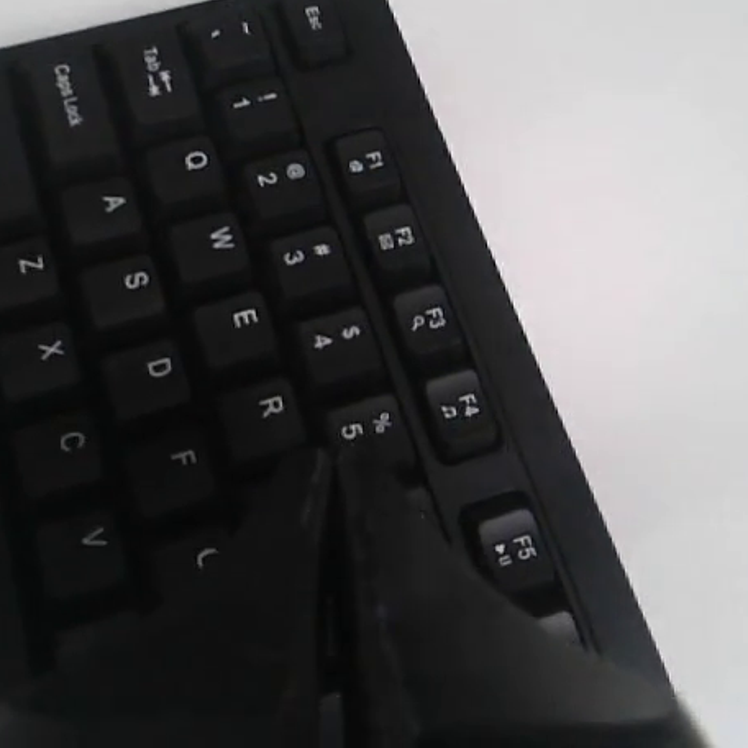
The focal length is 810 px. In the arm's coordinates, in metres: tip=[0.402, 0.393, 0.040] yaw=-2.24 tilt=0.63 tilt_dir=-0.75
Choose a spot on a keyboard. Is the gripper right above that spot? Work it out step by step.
Keyboard: at (123, 263)
Where the gripper would land: (316, 548)
Gap right in the image ~ -0.040 m
Gap up in the image ~ 0.055 m
Image right, in the arm's axes = (cos(yaw), sin(yaw)) = (cos(-2.24), sin(-2.24)) = (-0.620, -0.784)
Image up, in the arm's axes = (-sin(yaw), cos(yaw)) = (0.784, -0.620)
Move = gap right * image right + gap up * image up = -0.040 * (-0.620, -0.784) + 0.055 * (0.784, -0.620) = (0.068, -0.003) m
Goal = tip + move = (0.402, 0.393) + (0.068, -0.003) = (0.470, 0.390) m
Distance to move = sqrt(0.068**2 + (-0.003)**2) = 0.068 m
Lined up (within 0.02 m)? 0.068 >= 0.02, so no
